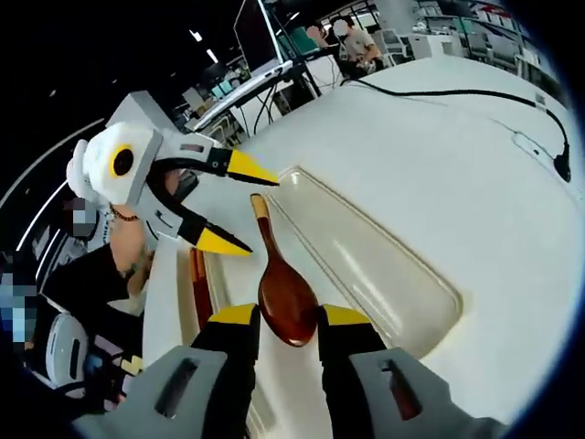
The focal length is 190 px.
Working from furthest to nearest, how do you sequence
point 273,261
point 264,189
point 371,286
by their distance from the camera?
point 264,189, point 273,261, point 371,286

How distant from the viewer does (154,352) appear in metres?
0.162

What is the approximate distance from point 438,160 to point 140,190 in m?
0.297

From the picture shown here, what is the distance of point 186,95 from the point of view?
134.18 inches

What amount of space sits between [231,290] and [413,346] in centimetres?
16.1

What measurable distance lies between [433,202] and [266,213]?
168 mm

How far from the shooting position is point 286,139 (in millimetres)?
337

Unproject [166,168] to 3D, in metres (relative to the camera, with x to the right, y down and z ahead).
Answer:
(-0.123, -0.051, 0.160)

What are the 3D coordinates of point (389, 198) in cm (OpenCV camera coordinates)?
(8.8, -1.9, 15.3)

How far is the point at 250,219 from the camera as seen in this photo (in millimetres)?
231

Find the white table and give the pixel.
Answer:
[474, 202]

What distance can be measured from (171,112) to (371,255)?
5232 mm

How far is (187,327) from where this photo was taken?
0.485 feet

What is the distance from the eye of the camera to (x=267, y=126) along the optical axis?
17.92 inches

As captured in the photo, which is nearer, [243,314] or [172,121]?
[243,314]

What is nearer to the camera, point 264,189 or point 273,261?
point 273,261

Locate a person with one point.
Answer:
(352, 37)

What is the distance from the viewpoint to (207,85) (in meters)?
3.324

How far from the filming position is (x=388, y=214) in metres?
0.144
